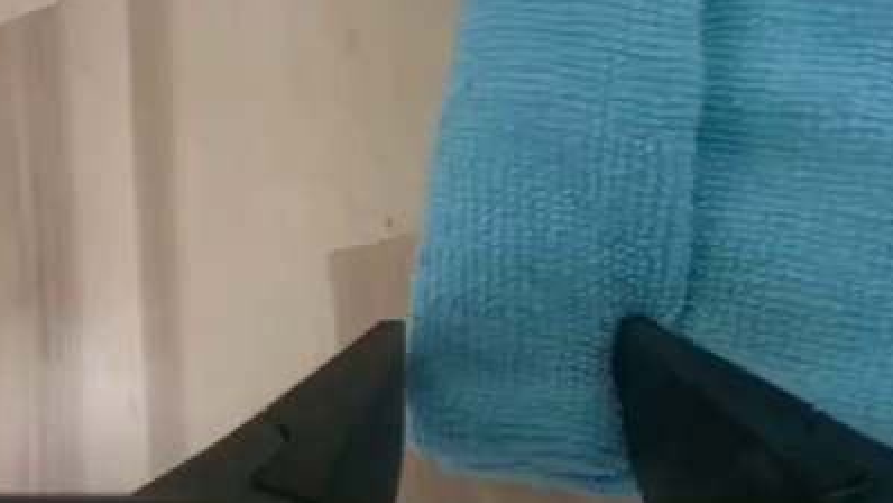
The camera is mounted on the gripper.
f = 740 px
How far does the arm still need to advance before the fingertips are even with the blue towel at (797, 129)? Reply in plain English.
About 8 mm, forward only.
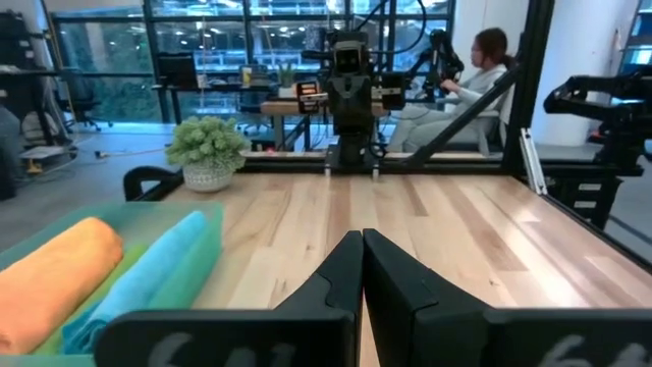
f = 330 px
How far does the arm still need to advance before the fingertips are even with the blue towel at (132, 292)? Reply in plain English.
About 131 mm, forward only.
